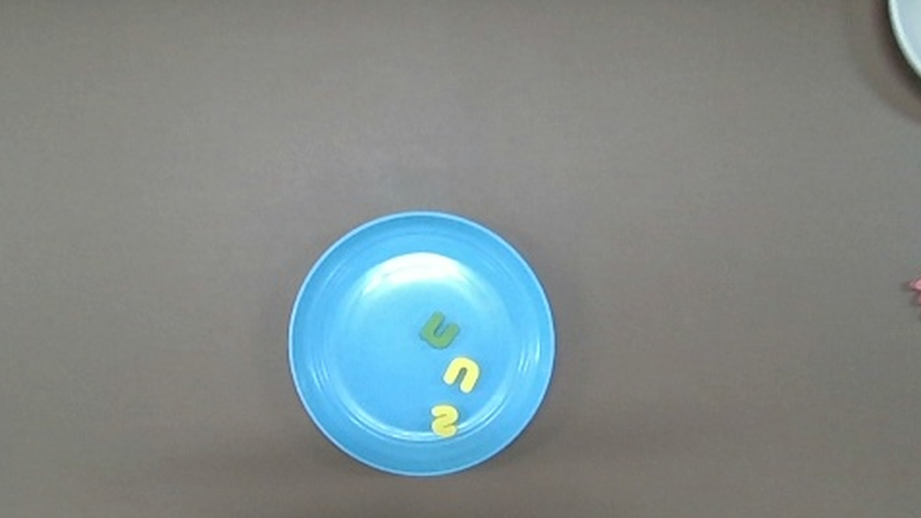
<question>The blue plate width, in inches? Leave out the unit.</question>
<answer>7.8</answer>
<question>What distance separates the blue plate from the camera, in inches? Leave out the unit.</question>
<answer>22.7</answer>
